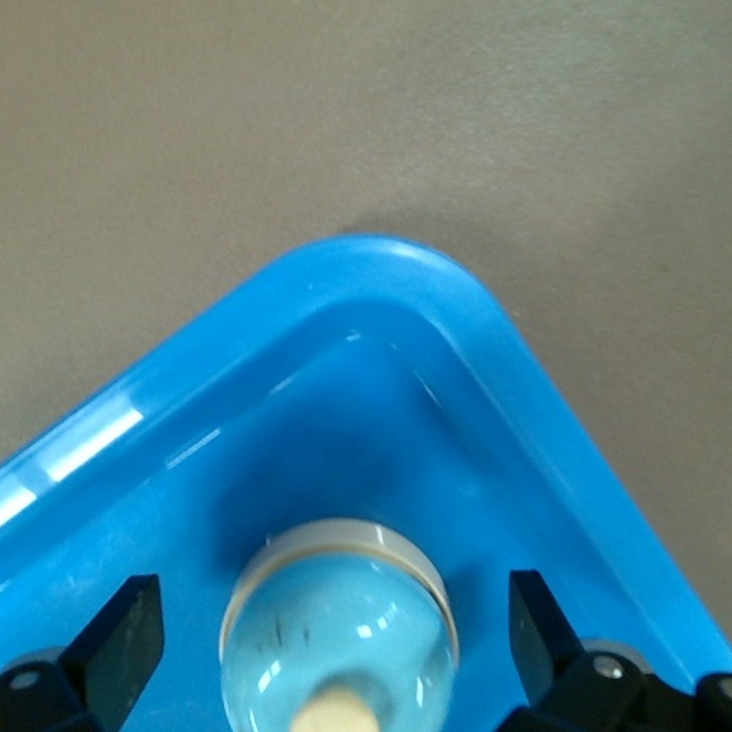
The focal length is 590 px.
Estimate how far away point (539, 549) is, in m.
0.159
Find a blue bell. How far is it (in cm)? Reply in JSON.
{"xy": [339, 641], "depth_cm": 13.1}
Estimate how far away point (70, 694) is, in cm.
9.9
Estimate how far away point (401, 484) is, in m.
0.159
